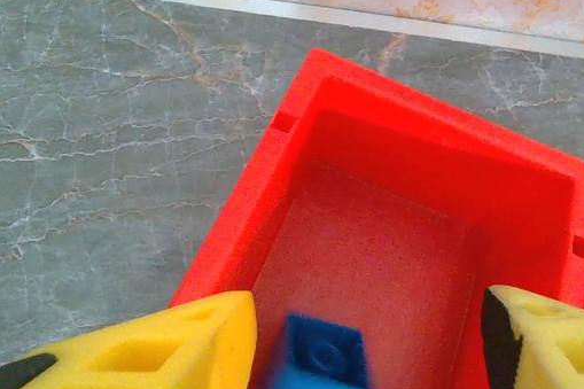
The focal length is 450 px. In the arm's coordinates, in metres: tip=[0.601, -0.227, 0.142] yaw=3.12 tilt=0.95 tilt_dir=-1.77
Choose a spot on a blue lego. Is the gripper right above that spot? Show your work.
Blue lego: pixel (314, 367)
Going straight down, the gripper lands at: (318, 339)
Gap right in the image ≈ -0.002 m
Gap up in the image ≈ -0.009 m
Image right, in the arm's axes = (cos(yaw), sin(yaw)) = (cos(3.12), sin(3.12)) = (-1.000, 0.022)
Image up, in the arm's axes = (-sin(yaw), cos(yaw)) = (-0.022, -1.000)
Move = gap right × image right + gap up × image up = -0.002 × (-1.000, 0.022) + (-0.009) × (-0.022, -1.000) = (0.002, 0.009) m
Goal = tip + move = (0.601, -0.227) + (0.002, 0.009) = (0.603, -0.218) m
Distance to move = √(0.002² + 0.009²) = 0.009 m
Lined up (within 0.02 m)? 0.009 < 0.02, so yes
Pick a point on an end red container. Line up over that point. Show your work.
End red container: pixel (280, 161)
Going straight down, the gripper lands at: (318, 339)
Gap right in the image ≈ -0.020 m
Gap up in the image ≈ 0.053 m
Image right, in the arm's axes = (cos(yaw), sin(yaw)) = (cos(3.12), sin(3.12)) = (-1.000, 0.022)
Image up, in the arm's axes = (-sin(yaw), cos(yaw)) = (-0.022, -1.000)
Move = gap right × image right + gap up × image up = -0.020 × (-1.000, 0.022) + 0.053 × (-0.022, -1.000) = (0.019, -0.053) m
Goal = tip + move = (0.601, -0.227) + (0.019, -0.053) = (0.620, -0.280) m
Distance to move = √(0.019² + (-0.053)²) = 0.056 m
Already lined up (within 0.02 m)? 0.056 ≥ 0.02, so no
